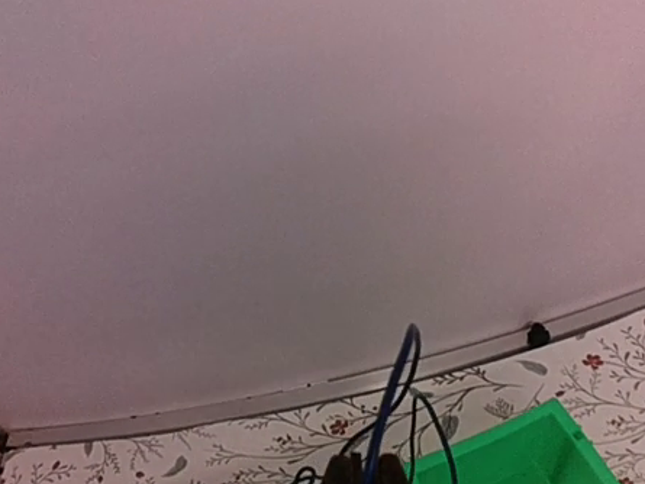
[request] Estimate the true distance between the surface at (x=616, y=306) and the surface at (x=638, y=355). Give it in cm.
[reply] About 7.7 cm.
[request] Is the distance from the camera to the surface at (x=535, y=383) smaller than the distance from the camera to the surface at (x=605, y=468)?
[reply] Nope.
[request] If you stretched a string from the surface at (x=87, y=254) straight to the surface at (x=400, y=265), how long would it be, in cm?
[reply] About 25.0 cm.
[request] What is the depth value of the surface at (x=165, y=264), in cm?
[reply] About 36.9 cm.
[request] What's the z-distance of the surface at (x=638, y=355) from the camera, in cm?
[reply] About 38.5 cm.
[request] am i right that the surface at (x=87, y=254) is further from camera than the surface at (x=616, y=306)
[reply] Nope.
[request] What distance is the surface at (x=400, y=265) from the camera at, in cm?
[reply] About 39.8 cm.
